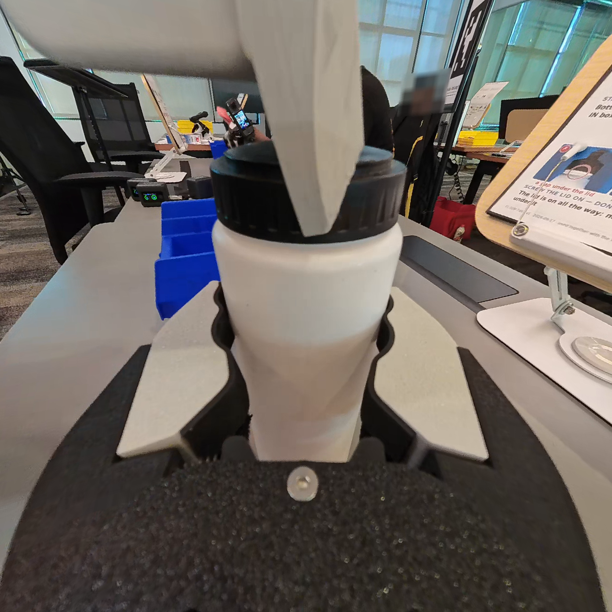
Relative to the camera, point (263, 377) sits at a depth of 10.8 centimeters.
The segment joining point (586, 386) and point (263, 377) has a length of 34.2 centimeters.
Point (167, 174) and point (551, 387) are 138.8 centimeters apart.
